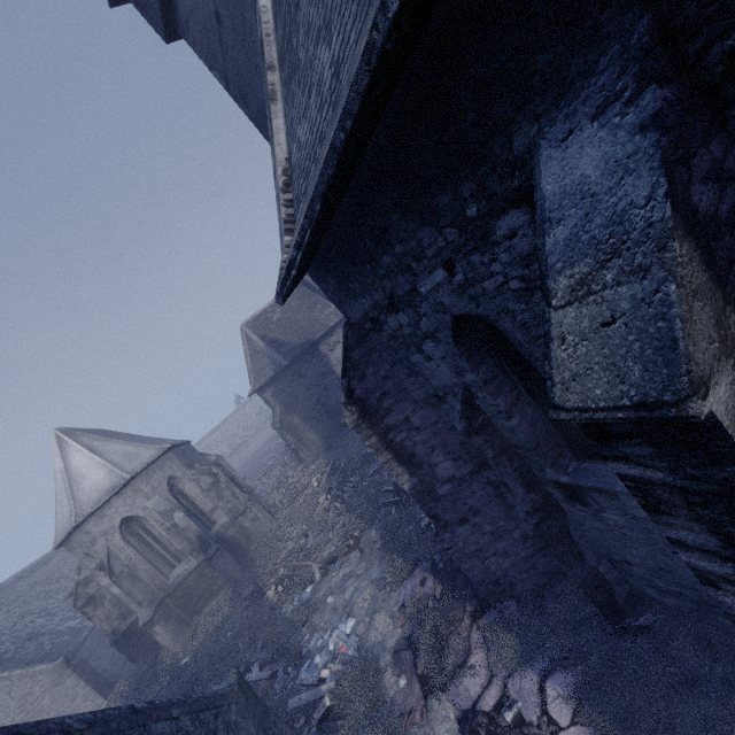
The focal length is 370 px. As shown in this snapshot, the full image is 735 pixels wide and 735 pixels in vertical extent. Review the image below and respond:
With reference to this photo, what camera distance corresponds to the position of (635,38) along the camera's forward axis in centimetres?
165

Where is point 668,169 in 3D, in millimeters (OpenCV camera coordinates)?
(1232, -810, 1502)

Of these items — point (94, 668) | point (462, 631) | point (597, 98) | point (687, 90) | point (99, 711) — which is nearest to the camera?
point (687, 90)

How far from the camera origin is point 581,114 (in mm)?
1900

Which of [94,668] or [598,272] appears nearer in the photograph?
[598,272]

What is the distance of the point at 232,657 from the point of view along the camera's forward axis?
12844 millimetres

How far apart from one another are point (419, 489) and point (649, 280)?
18.1 ft

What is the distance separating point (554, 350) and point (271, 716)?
6.83 m

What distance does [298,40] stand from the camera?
4.49 m

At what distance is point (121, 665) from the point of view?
21656mm

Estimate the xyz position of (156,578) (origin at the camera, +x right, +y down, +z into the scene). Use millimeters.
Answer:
(-10026, 10026, 17484)

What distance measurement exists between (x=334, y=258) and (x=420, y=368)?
1.97 meters

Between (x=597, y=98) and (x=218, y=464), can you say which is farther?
(x=218, y=464)

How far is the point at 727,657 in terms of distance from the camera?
4.43 meters

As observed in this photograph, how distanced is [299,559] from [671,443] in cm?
1560

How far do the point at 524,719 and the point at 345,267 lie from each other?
7.08m

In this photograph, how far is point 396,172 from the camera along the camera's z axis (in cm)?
325

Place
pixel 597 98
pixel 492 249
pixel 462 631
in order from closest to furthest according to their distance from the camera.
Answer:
pixel 597 98, pixel 492 249, pixel 462 631

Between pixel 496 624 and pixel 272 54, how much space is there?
10318 millimetres

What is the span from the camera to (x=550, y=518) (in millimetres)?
5246

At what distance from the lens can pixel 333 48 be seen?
3.31 meters

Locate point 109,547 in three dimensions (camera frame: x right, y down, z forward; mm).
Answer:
(-11948, 8329, 17031)

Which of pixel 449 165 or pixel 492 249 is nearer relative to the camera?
pixel 449 165
